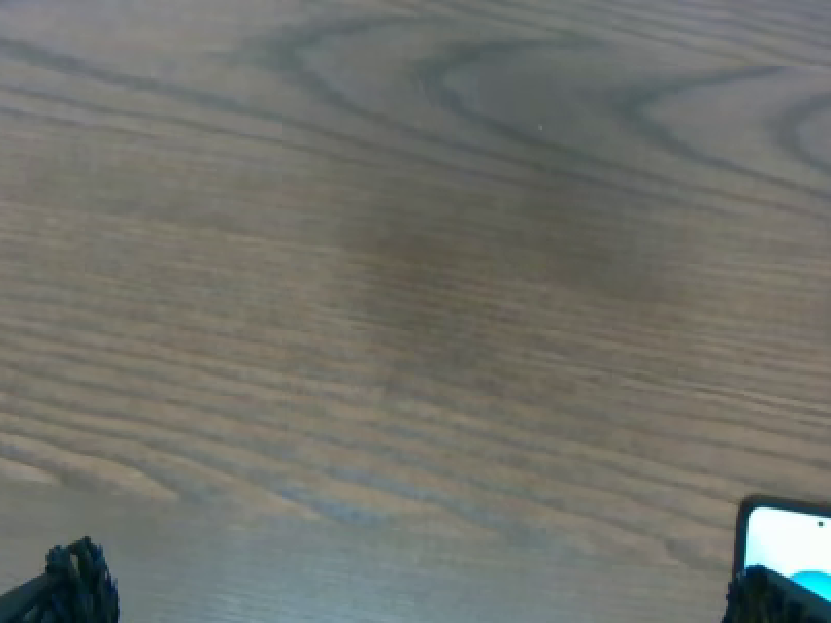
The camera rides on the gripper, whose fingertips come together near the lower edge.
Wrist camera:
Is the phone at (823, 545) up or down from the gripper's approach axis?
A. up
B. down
B.

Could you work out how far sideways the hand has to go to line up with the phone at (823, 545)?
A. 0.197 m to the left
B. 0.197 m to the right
B.

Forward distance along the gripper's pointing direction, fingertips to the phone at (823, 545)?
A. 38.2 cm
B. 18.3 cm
B.

